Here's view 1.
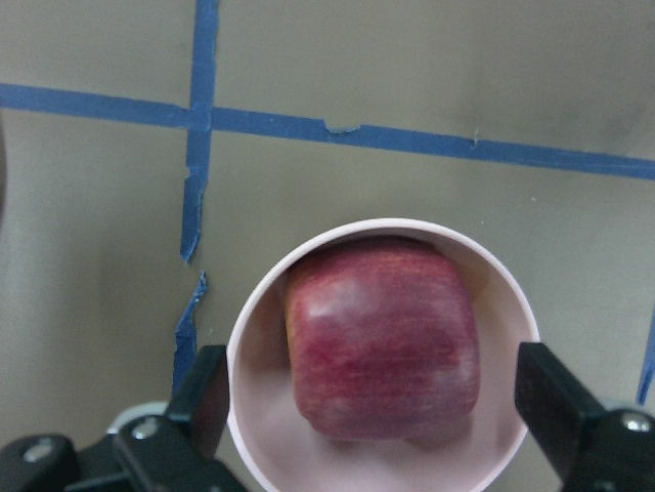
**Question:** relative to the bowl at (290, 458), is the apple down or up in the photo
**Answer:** up

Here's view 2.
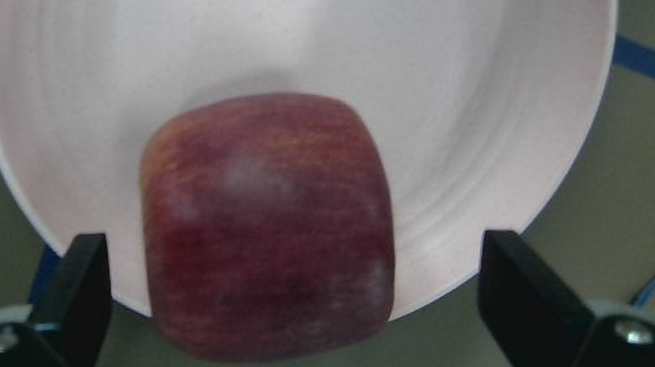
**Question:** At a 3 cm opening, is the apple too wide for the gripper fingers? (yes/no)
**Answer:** yes

